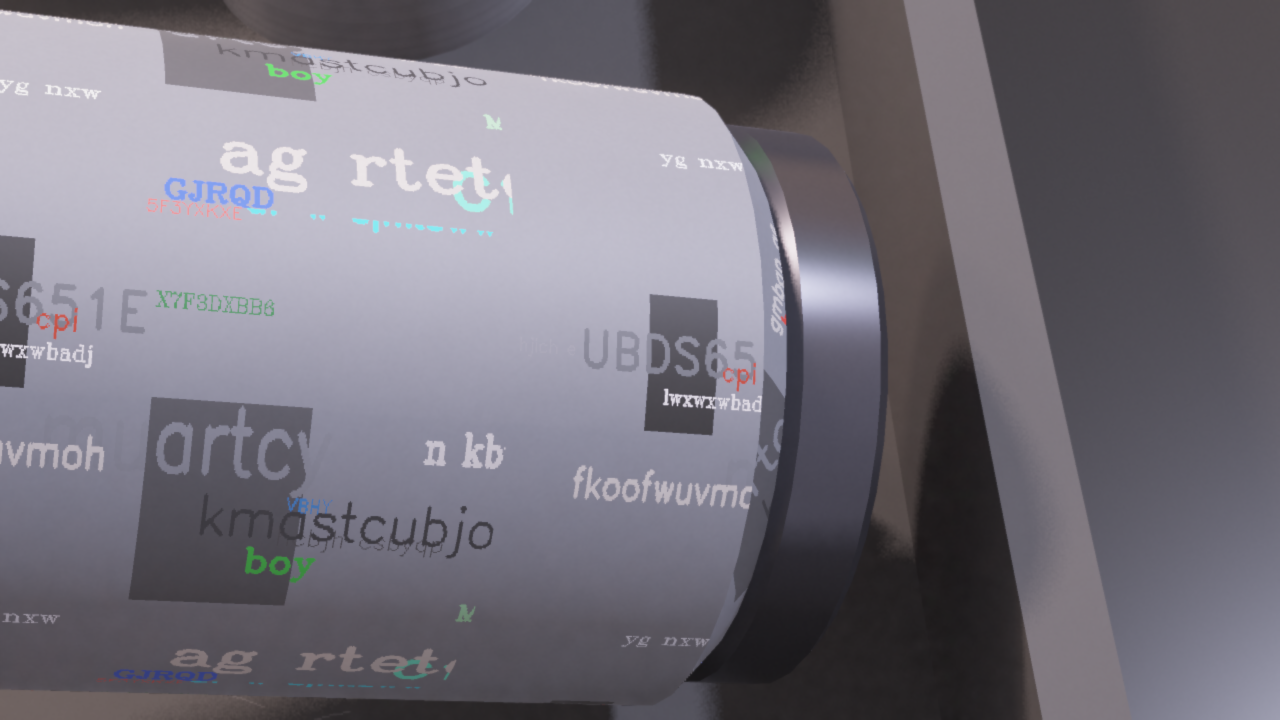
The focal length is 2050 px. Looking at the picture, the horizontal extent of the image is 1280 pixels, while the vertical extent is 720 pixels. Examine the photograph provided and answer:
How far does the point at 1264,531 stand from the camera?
14.74 inches

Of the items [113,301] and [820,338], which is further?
[820,338]

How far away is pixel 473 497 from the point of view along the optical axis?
25.2 cm

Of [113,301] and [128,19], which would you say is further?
[128,19]

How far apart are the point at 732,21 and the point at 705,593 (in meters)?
0.205

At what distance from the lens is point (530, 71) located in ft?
1.427

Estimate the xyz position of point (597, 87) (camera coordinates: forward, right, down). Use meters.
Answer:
(0.287, -0.006, -0.038)

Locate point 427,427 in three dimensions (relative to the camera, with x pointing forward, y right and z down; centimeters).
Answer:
(24.8, -2.6, 0.8)

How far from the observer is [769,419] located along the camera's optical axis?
0.264m

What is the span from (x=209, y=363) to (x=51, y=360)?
18 mm

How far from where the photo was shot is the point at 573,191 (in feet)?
0.857

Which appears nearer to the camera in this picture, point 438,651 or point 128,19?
point 438,651

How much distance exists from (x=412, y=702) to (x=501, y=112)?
12.6cm

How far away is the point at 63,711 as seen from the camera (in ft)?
1.154

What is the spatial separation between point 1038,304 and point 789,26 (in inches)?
5.84

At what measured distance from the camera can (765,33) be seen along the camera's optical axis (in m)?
0.441

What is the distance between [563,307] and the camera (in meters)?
0.254
